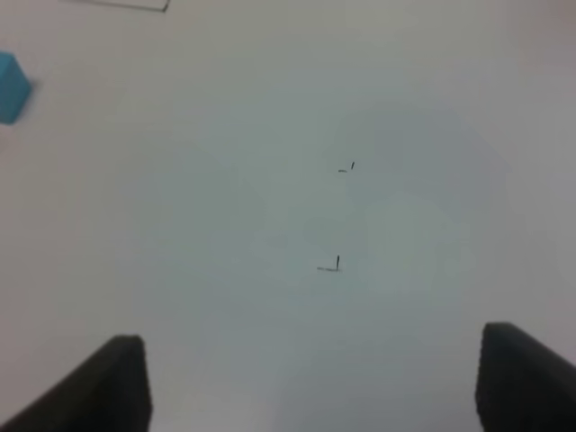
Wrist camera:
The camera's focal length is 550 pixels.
How much reach is still needed along the approach axis to get level with the blue cube at [14, 85] in inches?
Answer: around 13.6 inches
Sideways move to line up with the blue cube at [14, 85], please. (Unit: inches)
Answer: left 8.2 inches
